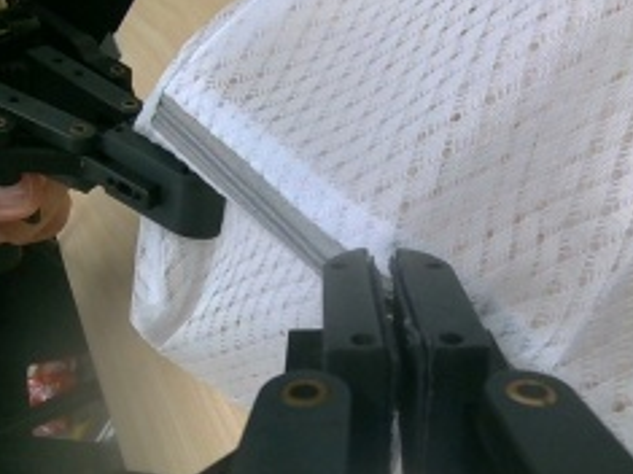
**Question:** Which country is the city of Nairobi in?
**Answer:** Nairobi is in Kenya.

**Question:** Figure out the depth difference between the surface at (324,17) and the closer surface at (542,437)
Use mm. A rough figure will do. Digits only.
**Answer:** 93

**Question:** How far is the surface at (478,426) from me, looking through this camera, in mm? A rough figure will do. Digits only.
**Answer:** 69

**Question:** Is the distance from the camera to the surface at (389,386) greater than the distance to the grey zipper strip at pixel (265,203)? Yes or no?
**Answer:** No

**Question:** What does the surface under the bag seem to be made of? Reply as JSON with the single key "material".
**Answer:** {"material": "wood"}

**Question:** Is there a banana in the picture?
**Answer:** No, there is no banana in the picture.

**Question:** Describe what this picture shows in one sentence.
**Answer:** Black robot grippers are at work on a white mesh item with a grey strip along it, resting on a light wooden surface, with part of a person's hand visible at the left.

